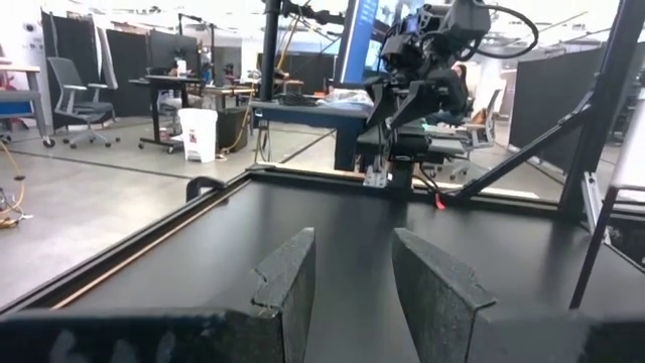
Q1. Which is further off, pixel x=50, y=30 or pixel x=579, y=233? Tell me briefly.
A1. Looks like pixel x=50, y=30.

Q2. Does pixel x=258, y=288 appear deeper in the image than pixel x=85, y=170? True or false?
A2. false

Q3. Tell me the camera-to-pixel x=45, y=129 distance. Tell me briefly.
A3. Close to 13.9 ft.

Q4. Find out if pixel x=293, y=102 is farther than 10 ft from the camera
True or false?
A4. false

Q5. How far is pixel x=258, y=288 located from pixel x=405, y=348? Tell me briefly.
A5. Straight line: 1.0 ft.

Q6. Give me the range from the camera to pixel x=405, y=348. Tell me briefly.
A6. I'd estimate 1.0 ft.

